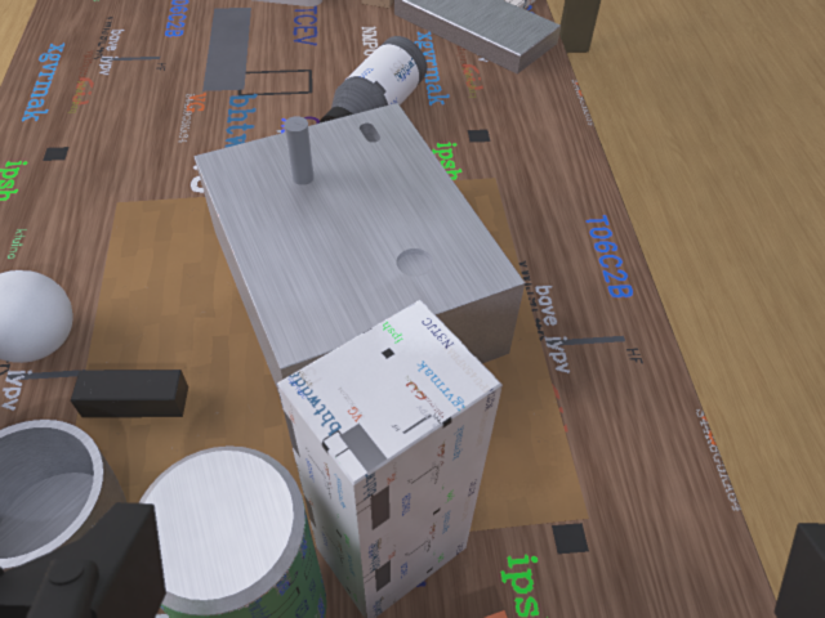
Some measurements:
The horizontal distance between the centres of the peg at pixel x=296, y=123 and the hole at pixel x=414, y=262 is 101mm.
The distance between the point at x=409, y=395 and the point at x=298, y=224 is 212mm.
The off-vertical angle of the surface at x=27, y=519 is 90 deg.
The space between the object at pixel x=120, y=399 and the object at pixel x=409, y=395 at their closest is 117mm.
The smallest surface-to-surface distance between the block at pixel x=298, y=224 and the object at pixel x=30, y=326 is 101mm.
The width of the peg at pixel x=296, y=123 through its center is 14mm.
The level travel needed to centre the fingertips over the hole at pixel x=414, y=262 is 237mm.
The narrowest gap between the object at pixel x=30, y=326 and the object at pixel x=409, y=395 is 203mm.
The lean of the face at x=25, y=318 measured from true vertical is 41 deg.
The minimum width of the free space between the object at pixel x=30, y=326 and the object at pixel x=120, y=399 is 26mm.
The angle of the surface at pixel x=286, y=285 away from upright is 90 deg.
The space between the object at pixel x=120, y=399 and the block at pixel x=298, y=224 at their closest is 50mm.
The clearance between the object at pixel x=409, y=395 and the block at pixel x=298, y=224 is 55mm.
